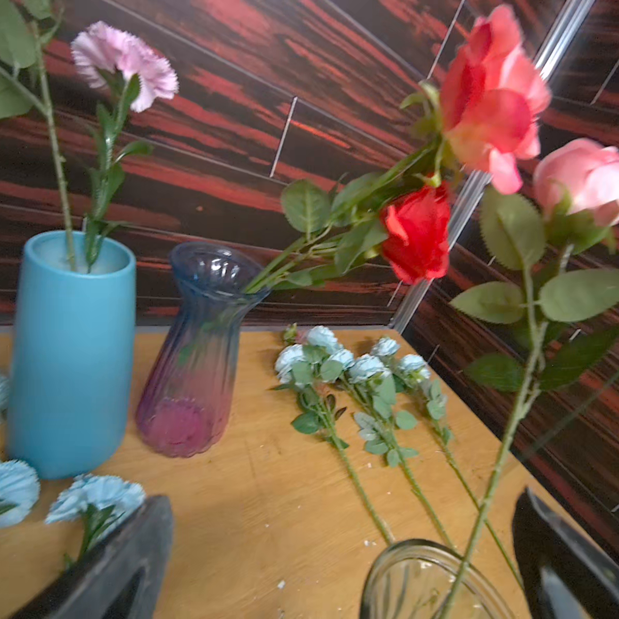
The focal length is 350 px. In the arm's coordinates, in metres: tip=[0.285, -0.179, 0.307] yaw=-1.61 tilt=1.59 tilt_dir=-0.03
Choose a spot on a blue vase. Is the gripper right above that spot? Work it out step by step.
Blue vase: at (76, 308)
Spot straight below the gripper: below the image
Offset right in the image ≈ -0.170 m
Offset up in the image ≈ 0.172 m
Image right, in the arm's axes = (cos(yaw), sin(yaw)) = (cos(-1.61), sin(-1.61)) = (-0.039, -0.999)
Image up, in the arm's axes = (-sin(yaw), cos(yaw)) = (0.999, -0.039)
Move = offset right × image right + offset up × image up = -0.170 × (-0.039, -0.999) + 0.172 × (0.999, -0.039) = (0.178, 0.163) m
Target = tip + move = (0.285, -0.179) + (0.178, 0.163) = (0.463, -0.016) m
Distance to move = √(0.178² + 0.163²) = 0.241 m
Lined up (within 0.02 m)? 0.241 ≥ 0.02, so no
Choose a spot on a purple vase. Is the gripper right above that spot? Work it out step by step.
Purple vase: at (183, 409)
Spot straight below the gripper: below the image
Offset right in the image ≈ -0.085 m
Offset up in the image ≈ 0.230 m
Image right, in the arm's axes = (cos(yaw), sin(yaw)) = (cos(-1.61), sin(-1.61)) = (-0.039, -0.999)
Image up, in the arm's axes = (-sin(yaw), cos(yaw)) = (0.999, -0.039)
Move = offset right × image right + offset up × image up = -0.085 × (-0.039, -0.999) + 0.230 × (0.999, -0.039) = (0.233, 0.076) m
Target = tip + move = (0.285, -0.179) + (0.233, 0.076) = (0.518, -0.103) m
Distance to move = √(0.233² + 0.076²) = 0.245 m
Lined up (within 0.02 m)? 0.245 ≥ 0.02, so no
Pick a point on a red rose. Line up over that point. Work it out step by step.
Red rose: at (417, 217)
Spot straight below the gripper: below the image
Offset right in the image ≈ 0.034 m
Offset up in the image ≈ 0.165 m
Image right, in the arm's axes = (cos(yaw), sin(yaw)) = (cos(-1.61), sin(-1.61)) = (-0.039, -0.999)
Image up, in the arm's axes = (-sin(yaw), cos(yaw)) = (0.999, -0.039)
Move = offset right × image right + offset up × image up = 0.034 × (-0.039, -0.999) + 0.165 × (0.999, -0.039) = (0.164, -0.040) m
Target = tip + move = (0.285, -0.179) + (0.164, -0.040) = (0.449, -0.219) m
Distance to move = √(0.164² + (-0.040)²) = 0.169 m
Already lined up (within 0.02 m)? 0.169 ≥ 0.02, so no
